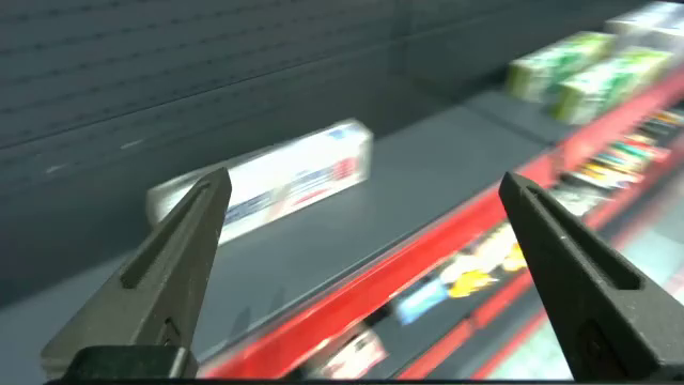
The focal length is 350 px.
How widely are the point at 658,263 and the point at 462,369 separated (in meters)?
1.038

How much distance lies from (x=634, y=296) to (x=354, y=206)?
0.966 ft

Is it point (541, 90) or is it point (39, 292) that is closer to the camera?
point (39, 292)

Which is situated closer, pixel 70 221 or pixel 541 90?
pixel 70 221

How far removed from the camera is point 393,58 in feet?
1.900

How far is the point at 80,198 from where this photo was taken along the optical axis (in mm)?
387

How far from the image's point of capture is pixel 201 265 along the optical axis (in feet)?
0.336

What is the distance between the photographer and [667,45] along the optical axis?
593 millimetres

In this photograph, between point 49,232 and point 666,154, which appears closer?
point 49,232

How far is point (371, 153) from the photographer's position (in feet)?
1.412

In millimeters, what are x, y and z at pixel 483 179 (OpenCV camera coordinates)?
(158, -22, 390)

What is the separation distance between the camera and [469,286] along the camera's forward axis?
2.496 ft

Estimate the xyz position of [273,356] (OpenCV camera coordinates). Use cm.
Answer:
(-5.4, 12.6, 28.1)

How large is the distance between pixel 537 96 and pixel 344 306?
41.8 cm

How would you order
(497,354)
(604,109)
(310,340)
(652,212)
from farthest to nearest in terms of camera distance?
1. (652,212)
2. (497,354)
3. (604,109)
4. (310,340)

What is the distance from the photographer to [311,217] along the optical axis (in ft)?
1.173

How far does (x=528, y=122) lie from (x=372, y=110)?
211 millimetres

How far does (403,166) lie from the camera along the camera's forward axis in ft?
1.348

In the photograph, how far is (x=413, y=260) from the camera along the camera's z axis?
0.338m

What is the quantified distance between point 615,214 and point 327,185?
1.536m

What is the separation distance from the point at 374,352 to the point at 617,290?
605mm

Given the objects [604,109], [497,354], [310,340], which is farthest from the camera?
[497,354]

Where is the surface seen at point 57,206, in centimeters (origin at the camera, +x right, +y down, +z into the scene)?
(-31.1, 0.9, 38.2)
